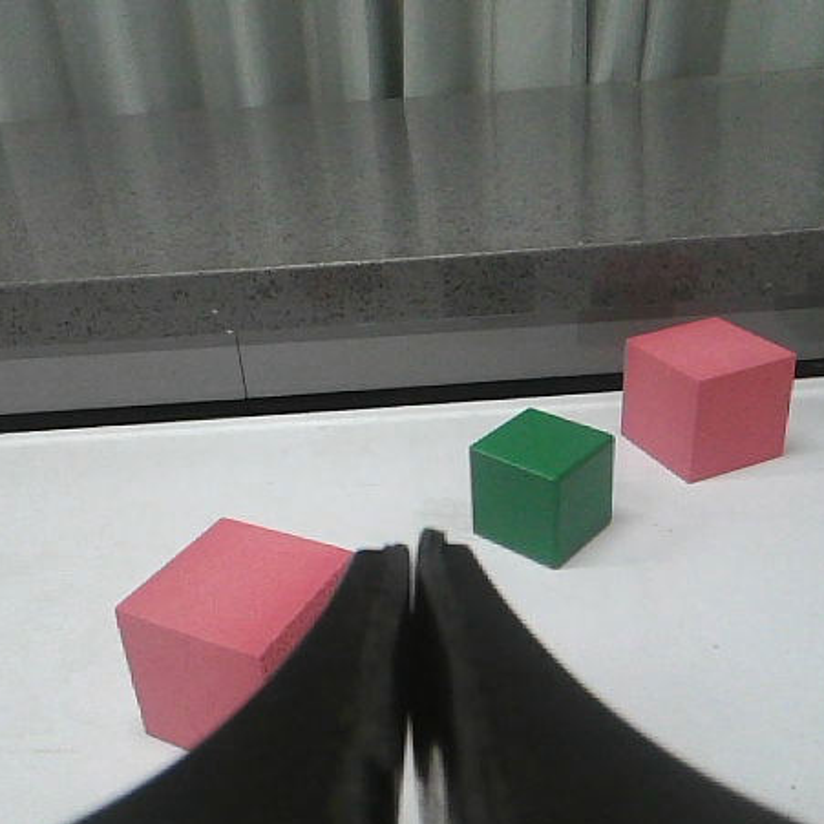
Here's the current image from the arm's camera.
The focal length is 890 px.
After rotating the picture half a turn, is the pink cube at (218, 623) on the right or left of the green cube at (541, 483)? right
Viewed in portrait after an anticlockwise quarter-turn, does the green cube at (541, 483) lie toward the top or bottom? top
